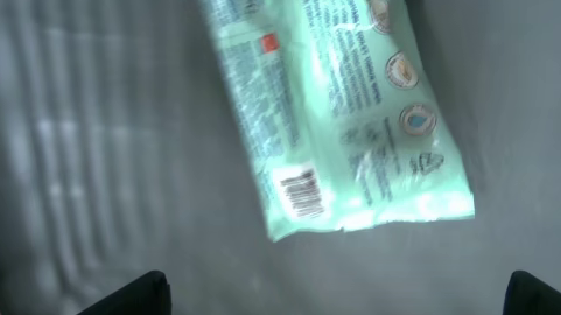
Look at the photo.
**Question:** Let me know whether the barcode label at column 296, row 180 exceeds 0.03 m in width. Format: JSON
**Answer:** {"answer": false}

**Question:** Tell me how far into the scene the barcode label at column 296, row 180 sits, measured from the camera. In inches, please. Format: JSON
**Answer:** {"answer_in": 6}

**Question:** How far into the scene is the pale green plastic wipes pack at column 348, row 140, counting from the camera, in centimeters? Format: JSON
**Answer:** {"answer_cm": 14}

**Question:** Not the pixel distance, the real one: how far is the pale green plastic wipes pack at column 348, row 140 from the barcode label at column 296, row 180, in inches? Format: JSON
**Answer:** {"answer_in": 1}

